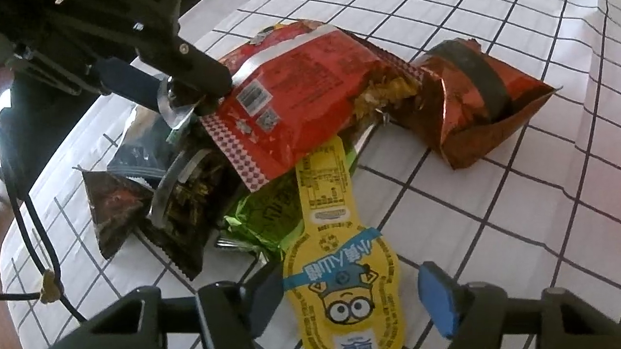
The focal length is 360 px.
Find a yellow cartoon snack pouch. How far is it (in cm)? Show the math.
Position in the image: (340, 270)
Opposite edges: (286, 256), (390, 249)
Span in pixels = √((390 − 286)² + (256 − 249)²) = 104 px
True span ≈ 4.7 cm
Distance from the camera = focal length × true span ÷ span in pixels = 360 × 4.7 ÷ 104 = 16.3 cm
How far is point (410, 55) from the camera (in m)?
0.26
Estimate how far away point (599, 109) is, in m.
0.21
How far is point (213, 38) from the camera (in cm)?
31.8
